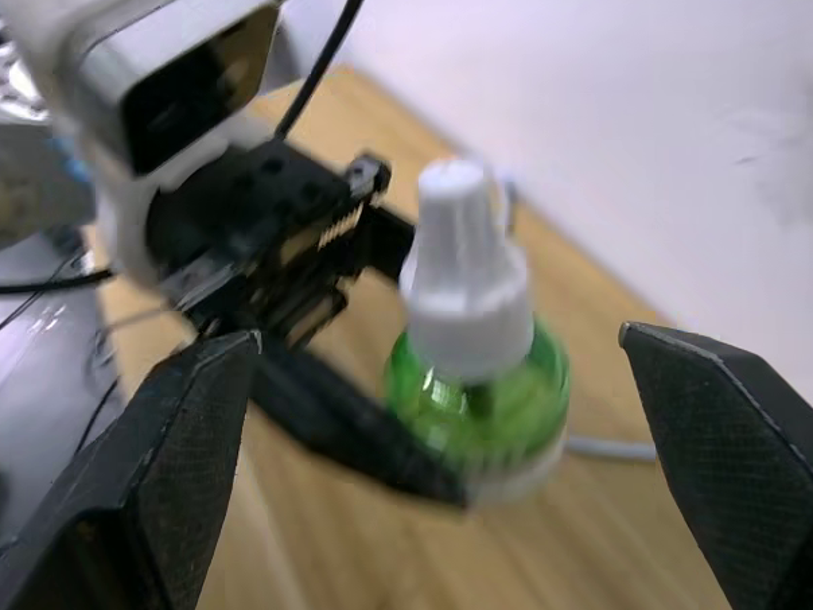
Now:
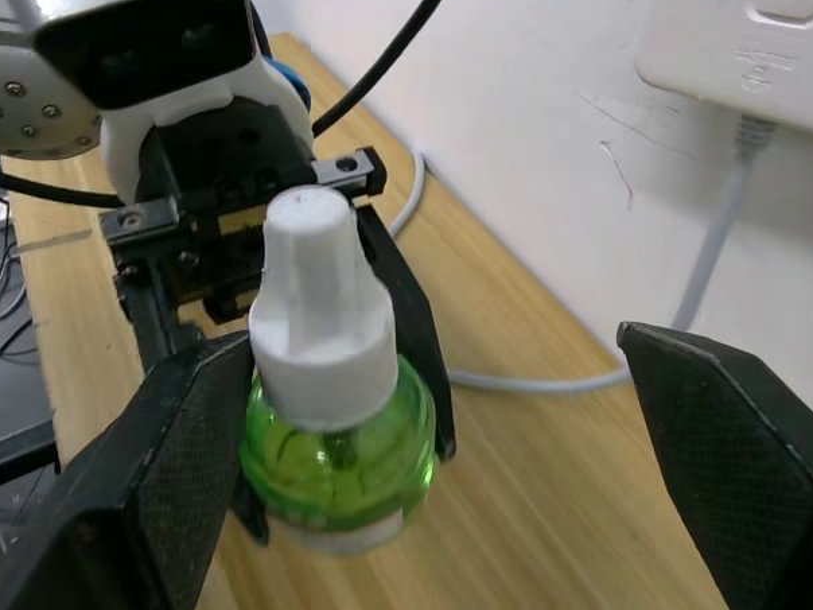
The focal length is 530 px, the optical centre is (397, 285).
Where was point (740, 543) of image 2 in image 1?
on the gripper
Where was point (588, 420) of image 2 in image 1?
hidden
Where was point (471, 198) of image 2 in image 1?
[569, 226]
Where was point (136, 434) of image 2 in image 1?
on the gripper
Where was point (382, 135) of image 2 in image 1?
hidden
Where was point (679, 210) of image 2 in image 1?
out of view
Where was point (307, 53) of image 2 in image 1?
[372, 85]
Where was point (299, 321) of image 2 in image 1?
moved
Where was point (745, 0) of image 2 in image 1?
out of view
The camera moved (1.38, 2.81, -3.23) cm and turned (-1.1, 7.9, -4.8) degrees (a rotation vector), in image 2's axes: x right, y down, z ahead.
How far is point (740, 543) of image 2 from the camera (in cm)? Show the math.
Match in image 1: it moves with the camera, so can't triangulate
Depth by eye ~ 6.8 cm
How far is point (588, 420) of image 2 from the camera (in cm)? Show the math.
Match in image 1: hidden, so can't triangulate
Depth by eye ~ 30.8 cm
